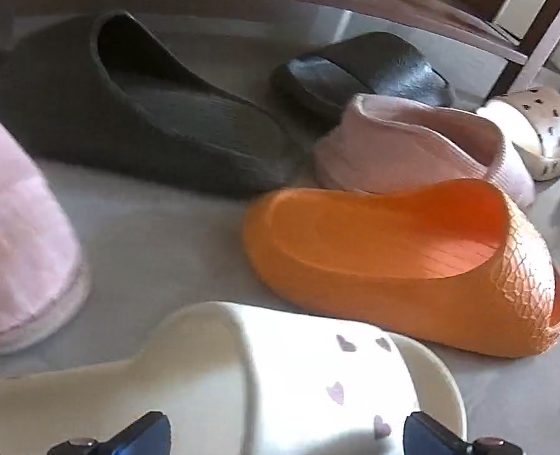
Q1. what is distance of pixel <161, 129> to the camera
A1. I'd say 27.4 cm.

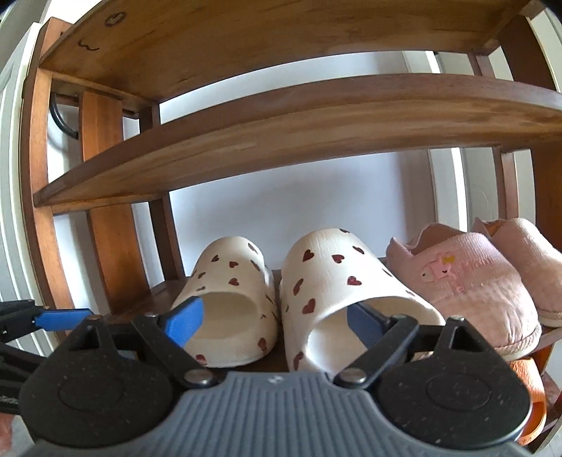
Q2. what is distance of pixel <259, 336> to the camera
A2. I'd say 19.7 cm.

